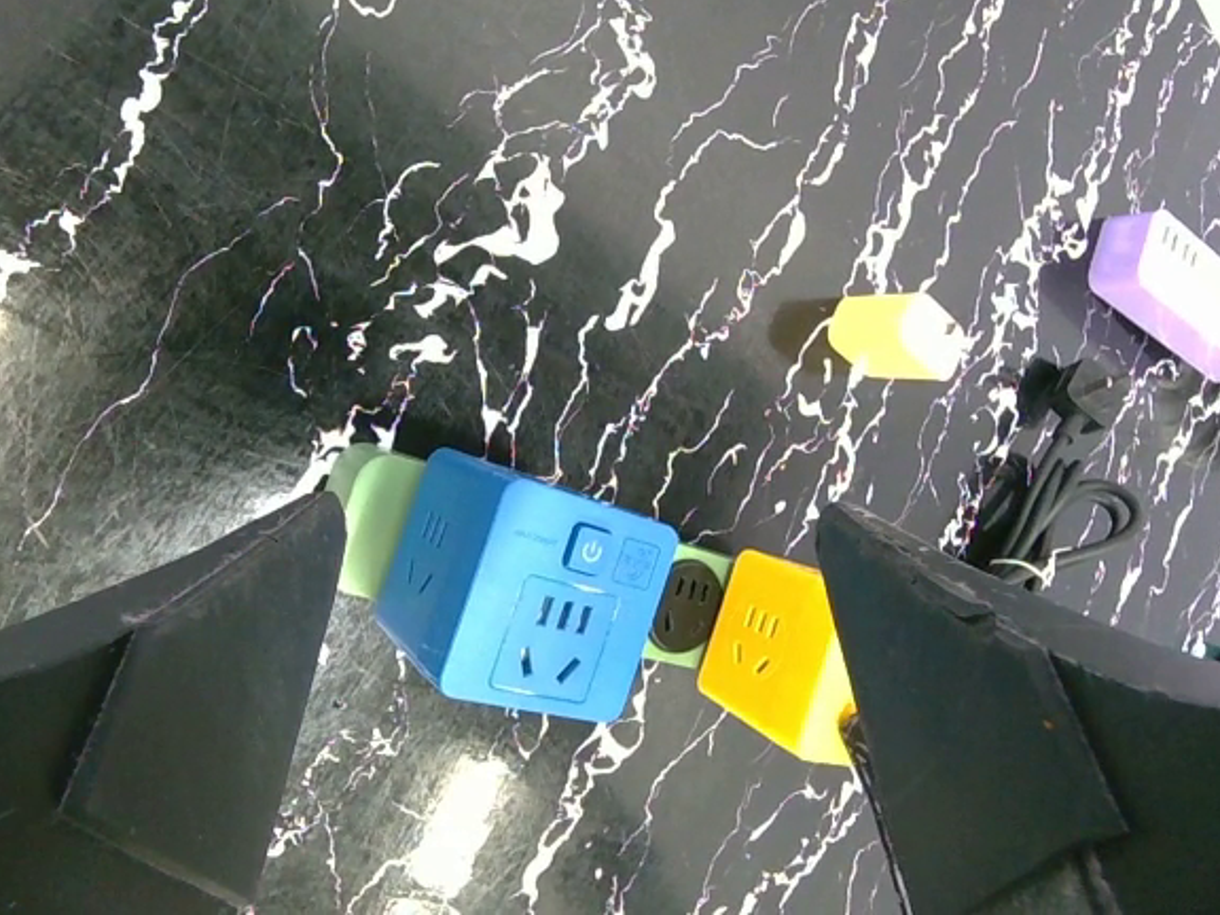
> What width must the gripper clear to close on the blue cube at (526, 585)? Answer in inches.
3.1 inches wide.
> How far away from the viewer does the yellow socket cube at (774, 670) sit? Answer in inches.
It's 11.5 inches away.
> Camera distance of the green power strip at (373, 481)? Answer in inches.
The depth is 10.3 inches.
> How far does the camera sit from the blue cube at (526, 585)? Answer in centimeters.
I'd say 21.5 centimeters.
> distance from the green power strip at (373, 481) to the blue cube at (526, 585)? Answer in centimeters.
Around 7.4 centimeters.
